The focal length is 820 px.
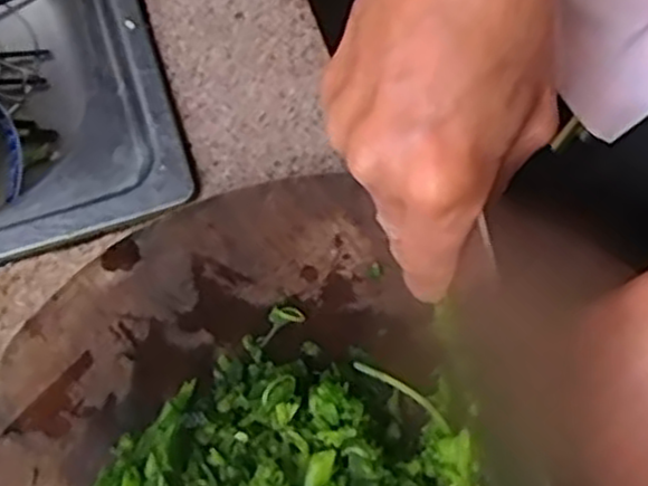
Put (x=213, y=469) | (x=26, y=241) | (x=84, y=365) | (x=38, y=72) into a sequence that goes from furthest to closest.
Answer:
(x=38, y=72), (x=26, y=241), (x=84, y=365), (x=213, y=469)

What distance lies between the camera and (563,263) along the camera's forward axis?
1.291 feet

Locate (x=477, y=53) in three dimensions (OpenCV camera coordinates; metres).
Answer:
(0.046, -0.057, 0.249)

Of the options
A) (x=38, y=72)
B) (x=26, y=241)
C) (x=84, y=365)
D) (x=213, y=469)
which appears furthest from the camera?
(x=38, y=72)

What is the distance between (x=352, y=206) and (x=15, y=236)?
174 mm

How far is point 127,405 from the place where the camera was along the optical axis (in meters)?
0.360

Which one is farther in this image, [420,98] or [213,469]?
[213,469]

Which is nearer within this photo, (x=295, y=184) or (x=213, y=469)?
(x=213, y=469)

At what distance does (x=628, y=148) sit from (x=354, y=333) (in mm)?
143

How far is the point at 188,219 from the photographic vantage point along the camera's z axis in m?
0.390

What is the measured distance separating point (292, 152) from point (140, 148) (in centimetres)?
8.6

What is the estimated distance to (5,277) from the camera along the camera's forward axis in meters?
0.411

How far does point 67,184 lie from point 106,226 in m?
0.045

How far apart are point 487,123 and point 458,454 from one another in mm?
129

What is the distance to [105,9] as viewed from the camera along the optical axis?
1.544ft

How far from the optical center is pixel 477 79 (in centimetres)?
24.9

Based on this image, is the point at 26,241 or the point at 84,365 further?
the point at 26,241

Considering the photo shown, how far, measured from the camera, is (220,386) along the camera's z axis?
0.356 metres

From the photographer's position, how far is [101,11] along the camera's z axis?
474 mm

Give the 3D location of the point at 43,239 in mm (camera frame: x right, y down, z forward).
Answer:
(-145, -2, 415)

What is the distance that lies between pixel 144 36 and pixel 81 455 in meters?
0.236

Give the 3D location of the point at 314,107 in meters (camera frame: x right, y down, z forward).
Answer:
(-0.005, -0.075, 0.456)

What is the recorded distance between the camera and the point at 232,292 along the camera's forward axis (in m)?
0.379
